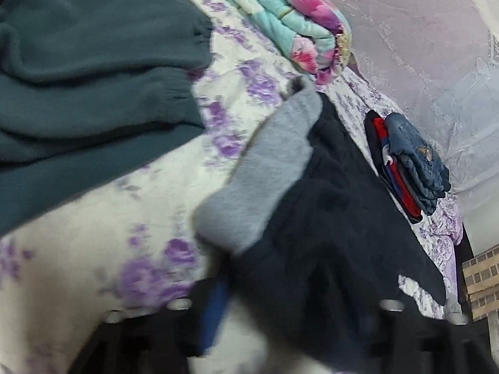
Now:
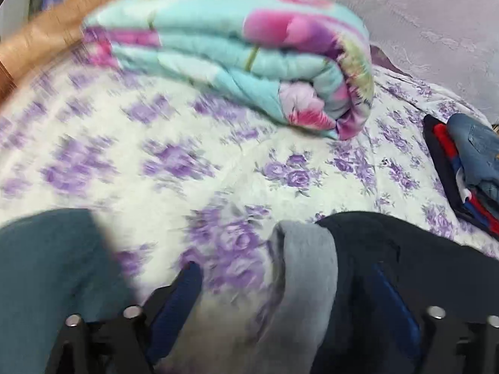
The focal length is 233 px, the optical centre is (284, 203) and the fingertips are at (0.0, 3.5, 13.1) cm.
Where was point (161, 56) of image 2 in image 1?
out of view
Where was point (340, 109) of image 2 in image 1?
[323, 64]
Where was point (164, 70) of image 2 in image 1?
out of view
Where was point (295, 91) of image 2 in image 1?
[304, 41]
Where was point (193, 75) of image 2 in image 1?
[243, 4]
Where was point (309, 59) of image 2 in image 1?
[320, 28]
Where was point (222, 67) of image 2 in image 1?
[264, 9]
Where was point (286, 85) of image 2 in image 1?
[299, 36]
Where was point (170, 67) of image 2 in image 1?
out of view
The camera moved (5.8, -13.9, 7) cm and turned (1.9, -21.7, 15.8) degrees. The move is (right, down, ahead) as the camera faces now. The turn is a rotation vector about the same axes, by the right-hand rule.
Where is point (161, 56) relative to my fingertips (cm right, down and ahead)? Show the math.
Same point in image 1: out of view, so can't triangulate
Depth ≈ 20.0 cm
Right of the camera ≈ -14.2 cm
Down from the camera ≈ -17.0 cm
From the fingertips = (right, down, depth) - fingertips = (-14.2, -17.0, 20.0) - (0.0, 3.5, 13.1) = (-14.2, -20.5, 6.9) cm
Would closing now pinch that exact spot? no
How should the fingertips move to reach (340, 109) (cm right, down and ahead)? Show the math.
Same point in image 1: (323, 64)
Lens distortion: too large to triangulate
Depth ≈ 21.7 cm
Right of the camera ≈ 5.7 cm
Down from the camera ≈ -9.6 cm
From the fingertips = (right, down, depth) - fingertips = (5.7, -9.6, 21.7) - (0.0, 3.5, 13.1) = (5.7, -13.1, 8.6) cm
Would closing now pinch that exact spot? no
